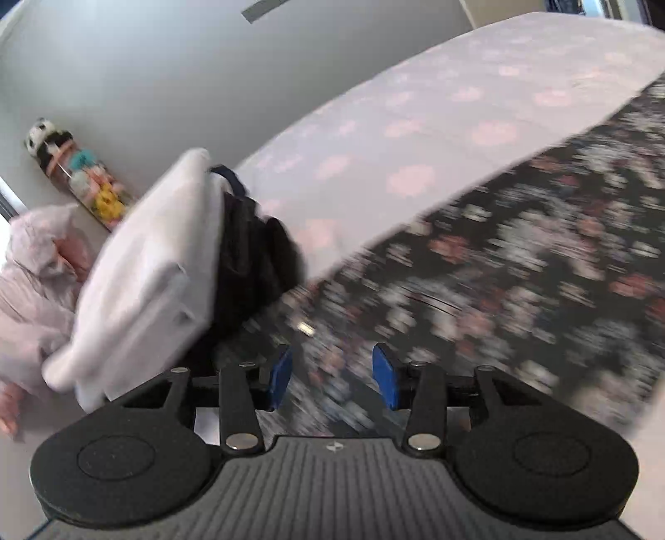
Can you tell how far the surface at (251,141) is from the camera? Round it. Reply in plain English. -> Relative to the camera, the surface at (251,141) sits at a depth of 61 inches.
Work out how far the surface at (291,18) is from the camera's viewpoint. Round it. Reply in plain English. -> The camera is separated from the surface at (291,18) by 45 inches.
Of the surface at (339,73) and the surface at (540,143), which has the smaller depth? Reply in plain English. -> Comparing how far the surface at (339,73) and the surface at (540,143) are from the camera, the nearer is the surface at (540,143).
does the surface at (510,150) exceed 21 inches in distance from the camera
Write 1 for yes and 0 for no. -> 0
